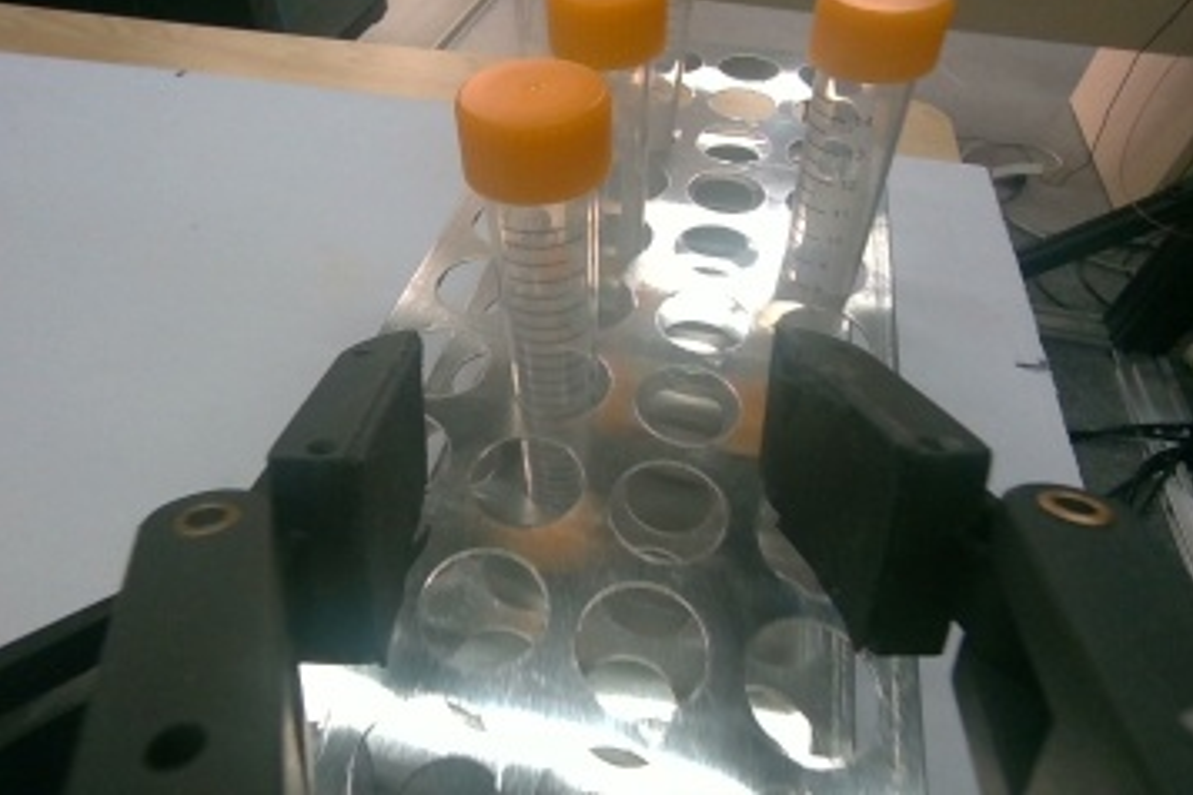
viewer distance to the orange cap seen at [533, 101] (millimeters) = 97
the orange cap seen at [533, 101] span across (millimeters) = 21
